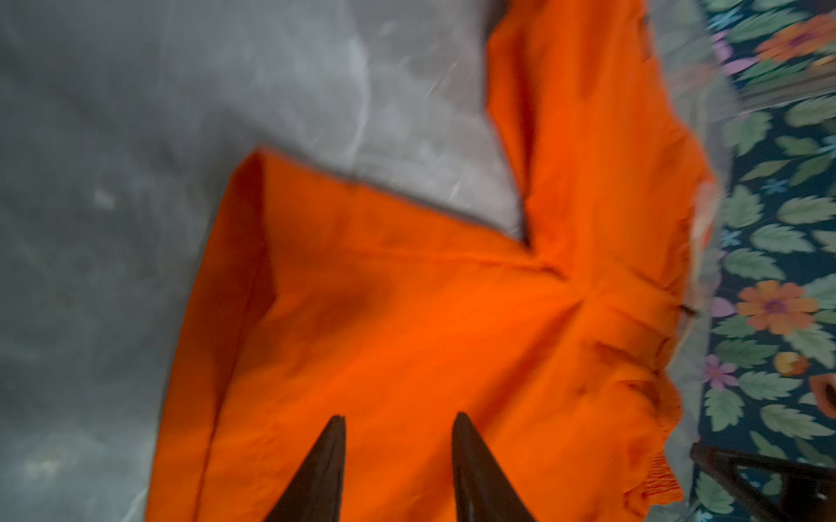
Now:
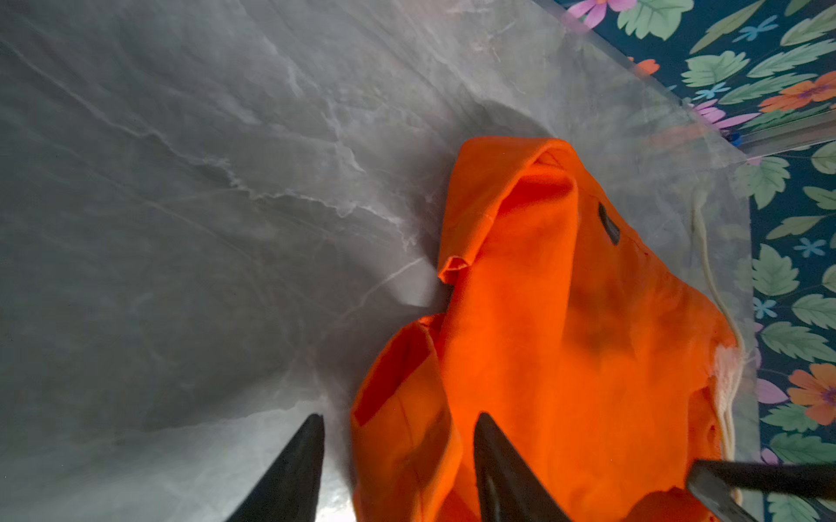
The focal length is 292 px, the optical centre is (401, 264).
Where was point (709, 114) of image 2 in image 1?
[719, 51]
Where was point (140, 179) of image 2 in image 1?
out of view
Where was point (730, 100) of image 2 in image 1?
[737, 36]
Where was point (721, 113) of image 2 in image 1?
[728, 52]
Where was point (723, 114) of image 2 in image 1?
[729, 53]
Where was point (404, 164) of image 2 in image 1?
out of view
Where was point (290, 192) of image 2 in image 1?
out of view
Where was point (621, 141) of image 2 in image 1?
out of view
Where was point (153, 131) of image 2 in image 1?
out of view
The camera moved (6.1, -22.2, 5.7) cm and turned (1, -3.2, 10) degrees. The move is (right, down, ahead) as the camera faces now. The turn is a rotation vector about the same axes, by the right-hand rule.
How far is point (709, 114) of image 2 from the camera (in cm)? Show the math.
Same point in image 1: (719, 51)
Lens distortion: small, but non-square pixels can throw off triangulation
Estimated depth ≈ 41.6 cm
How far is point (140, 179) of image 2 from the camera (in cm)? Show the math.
Same point in image 1: out of view, so can't triangulate
Estimated depth ≈ 9.5 cm
